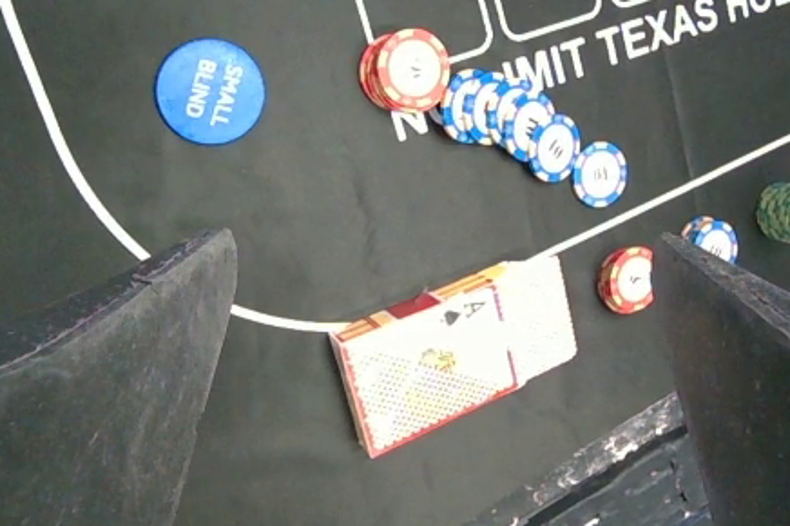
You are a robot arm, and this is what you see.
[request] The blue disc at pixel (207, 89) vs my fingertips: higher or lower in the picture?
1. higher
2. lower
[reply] 1
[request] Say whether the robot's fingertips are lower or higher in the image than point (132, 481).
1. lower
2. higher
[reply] 2
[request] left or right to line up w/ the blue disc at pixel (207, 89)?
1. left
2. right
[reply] 1
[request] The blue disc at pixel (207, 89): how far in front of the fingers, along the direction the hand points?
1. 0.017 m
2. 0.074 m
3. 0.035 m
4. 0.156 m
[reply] 4
